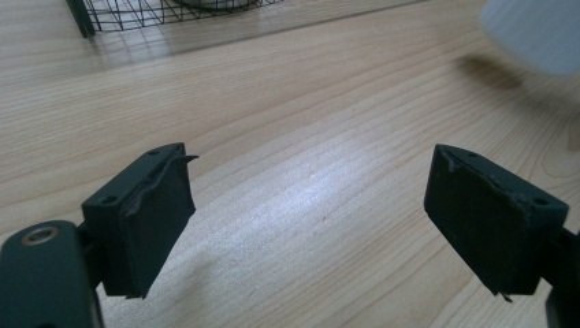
### Note to self: check how much farther the surface at (409, 85) is from the camera than the surface at (12, 127). (Unit: cm)
About 8.0 cm further away.

### The surface at (84, 142) further away than the surface at (178, 60)?
No

### Which is farther out, the surface at (510, 116) or the surface at (121, 94)?
The surface at (510, 116) is further.

### Please give distance of the surface at (510, 116) from the surface at (121, 94). (Unit: cm)
It comes to 27.9 cm.

